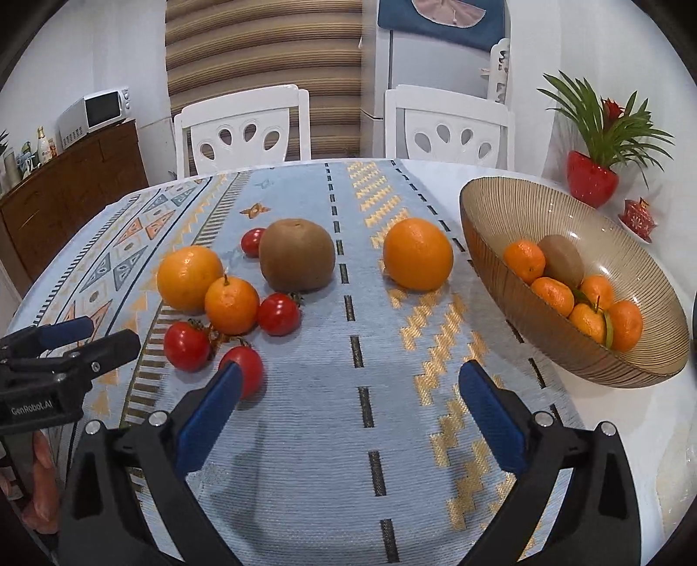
1. Who is nearer to the camera, the bowl @ column 502, row 211 or the kiwi @ column 296, row 250?
kiwi
2. Tell me how wide the kiwi @ column 296, row 250 is. Measure in cm. Leave out the unit.
5.7
